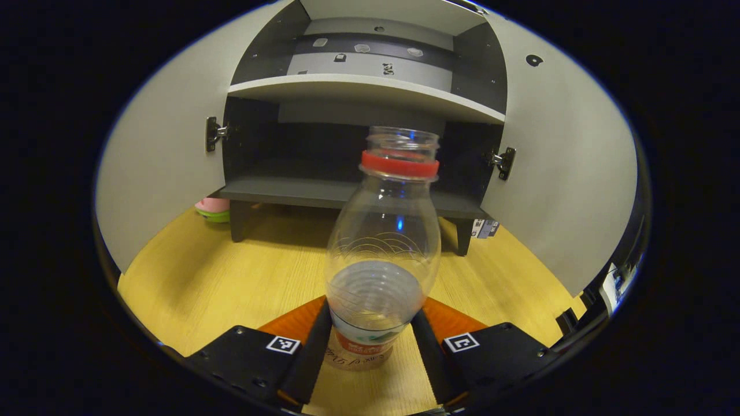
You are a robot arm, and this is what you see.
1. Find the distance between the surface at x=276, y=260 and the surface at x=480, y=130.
I get 46.5 cm.
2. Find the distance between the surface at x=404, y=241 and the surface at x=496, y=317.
I get 29.7 cm.
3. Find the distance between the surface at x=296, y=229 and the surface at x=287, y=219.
I get 4.6 cm.
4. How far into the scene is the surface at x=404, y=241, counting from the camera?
Roughly 7.7 cm.
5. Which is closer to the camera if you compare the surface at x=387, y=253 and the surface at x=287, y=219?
Going with the surface at x=387, y=253.
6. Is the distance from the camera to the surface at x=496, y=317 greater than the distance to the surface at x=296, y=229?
No.
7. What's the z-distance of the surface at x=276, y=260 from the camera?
About 26.8 cm from the camera.
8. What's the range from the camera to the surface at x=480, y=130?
Its depth is about 28.6 cm.
